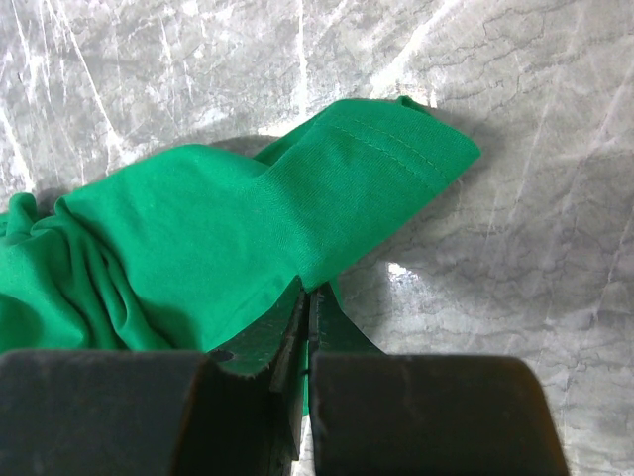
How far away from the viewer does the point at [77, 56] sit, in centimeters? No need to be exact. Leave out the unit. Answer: 21
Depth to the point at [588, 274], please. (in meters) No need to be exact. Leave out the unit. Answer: 0.13
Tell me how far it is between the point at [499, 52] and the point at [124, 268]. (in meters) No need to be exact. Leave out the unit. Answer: 0.21
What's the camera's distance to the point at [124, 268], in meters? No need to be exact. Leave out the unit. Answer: 0.22
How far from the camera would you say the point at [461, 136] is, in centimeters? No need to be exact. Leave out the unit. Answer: 13
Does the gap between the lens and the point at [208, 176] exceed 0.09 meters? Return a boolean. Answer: true
